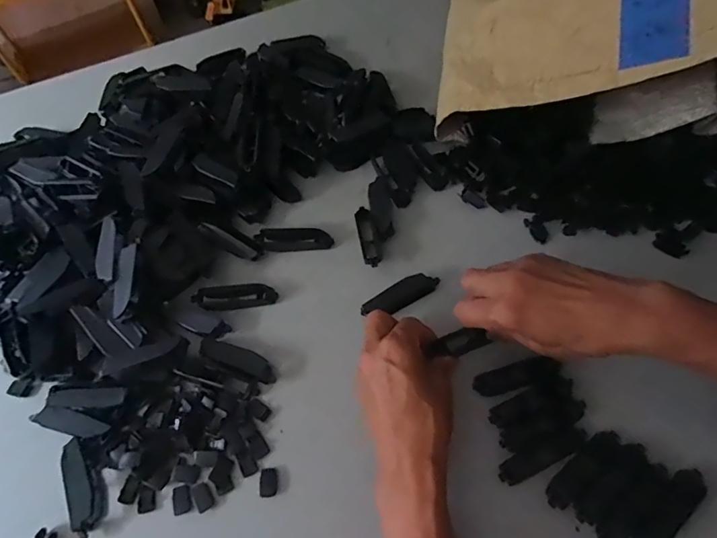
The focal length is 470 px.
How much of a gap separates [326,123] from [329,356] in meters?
0.27

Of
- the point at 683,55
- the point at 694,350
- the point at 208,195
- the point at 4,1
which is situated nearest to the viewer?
the point at 694,350

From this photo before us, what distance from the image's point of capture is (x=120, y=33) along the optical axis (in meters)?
1.58

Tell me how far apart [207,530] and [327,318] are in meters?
0.19

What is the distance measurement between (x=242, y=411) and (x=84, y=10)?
1.65 m

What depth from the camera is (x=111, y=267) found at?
41.2 centimetres

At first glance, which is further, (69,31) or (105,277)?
(69,31)

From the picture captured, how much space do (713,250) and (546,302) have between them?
253 millimetres

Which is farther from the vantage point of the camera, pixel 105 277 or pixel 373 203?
pixel 373 203

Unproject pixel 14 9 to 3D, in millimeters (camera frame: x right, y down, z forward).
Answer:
(-1042, -788, 1413)

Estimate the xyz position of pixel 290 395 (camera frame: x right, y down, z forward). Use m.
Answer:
(-0.057, 0.107, 0.396)

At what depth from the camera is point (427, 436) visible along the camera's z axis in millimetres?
313

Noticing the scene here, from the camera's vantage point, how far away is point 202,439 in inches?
14.83

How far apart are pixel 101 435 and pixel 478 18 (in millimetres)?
547

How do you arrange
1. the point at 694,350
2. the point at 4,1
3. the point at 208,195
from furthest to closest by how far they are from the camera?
the point at 4,1 > the point at 208,195 > the point at 694,350

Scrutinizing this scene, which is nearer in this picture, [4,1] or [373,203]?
[373,203]

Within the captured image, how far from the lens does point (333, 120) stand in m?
0.52

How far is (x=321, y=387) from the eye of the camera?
39.6 centimetres

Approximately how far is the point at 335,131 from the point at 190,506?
380 mm

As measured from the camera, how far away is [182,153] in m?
0.47

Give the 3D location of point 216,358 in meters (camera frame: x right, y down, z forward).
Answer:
(-0.122, 0.078, 0.403)

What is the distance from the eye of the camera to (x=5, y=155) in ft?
1.75

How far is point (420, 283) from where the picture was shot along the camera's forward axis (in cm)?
43.1
